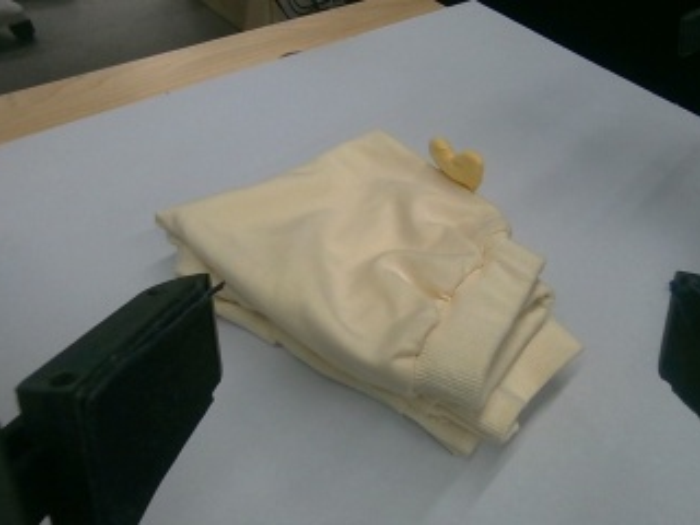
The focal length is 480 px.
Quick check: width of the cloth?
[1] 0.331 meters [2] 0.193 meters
2
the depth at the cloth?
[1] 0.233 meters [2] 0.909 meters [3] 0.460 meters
1
